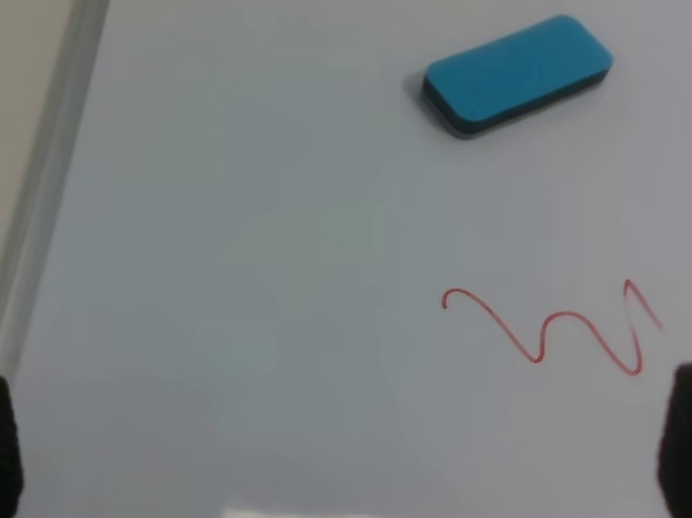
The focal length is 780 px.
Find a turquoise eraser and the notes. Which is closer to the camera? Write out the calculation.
Turquoise eraser: at (517, 75), depth ≈ 45.9 cm
Notes: at (543, 330), depth ≈ 38.7 cm
Comparison: 38.7 < 45.9
Closer to the camera: notes
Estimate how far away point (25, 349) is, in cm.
36.0
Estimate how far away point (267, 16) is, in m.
0.497
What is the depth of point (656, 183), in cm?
44.7
